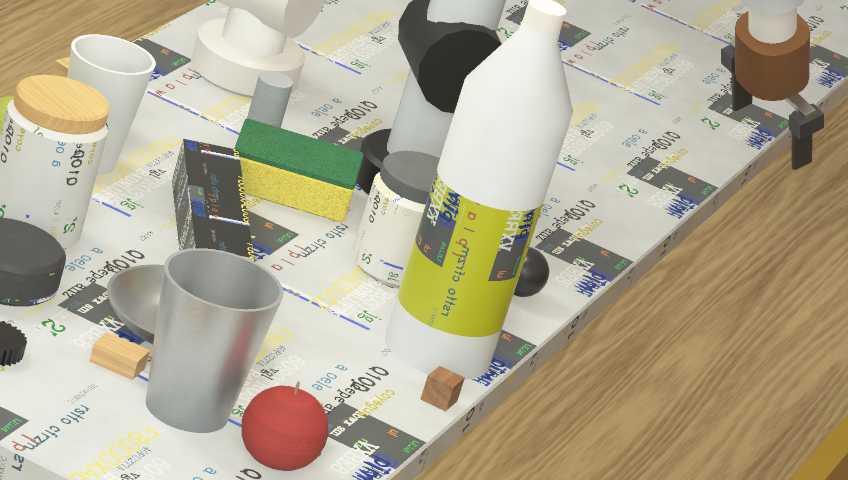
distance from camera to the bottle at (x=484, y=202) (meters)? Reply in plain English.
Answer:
2.68 metres.
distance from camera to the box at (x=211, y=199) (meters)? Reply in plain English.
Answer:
2.82 metres.
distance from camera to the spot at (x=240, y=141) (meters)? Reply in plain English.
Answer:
2.94 metres.
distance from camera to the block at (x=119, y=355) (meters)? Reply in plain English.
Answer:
2.61 metres.
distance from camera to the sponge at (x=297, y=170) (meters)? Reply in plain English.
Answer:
2.93 metres.
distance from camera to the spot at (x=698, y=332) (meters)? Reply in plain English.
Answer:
4.74 metres.
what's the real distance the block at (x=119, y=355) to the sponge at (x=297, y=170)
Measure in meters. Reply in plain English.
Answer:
0.37 metres or so.
